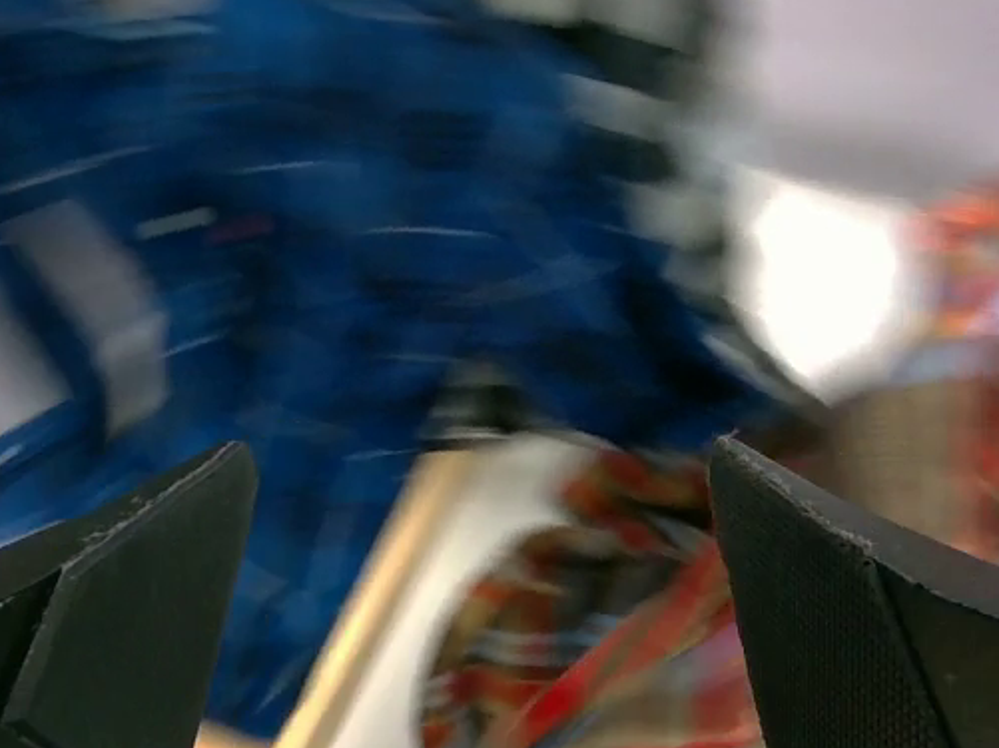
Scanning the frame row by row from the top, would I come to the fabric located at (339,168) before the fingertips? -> Yes.
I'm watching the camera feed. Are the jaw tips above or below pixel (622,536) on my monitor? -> The jaw tips appear above pixel (622,536) in the image.
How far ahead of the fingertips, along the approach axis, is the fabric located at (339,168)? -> 25.7 cm along the approach axis.
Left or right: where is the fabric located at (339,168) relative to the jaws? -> I'm going with left.
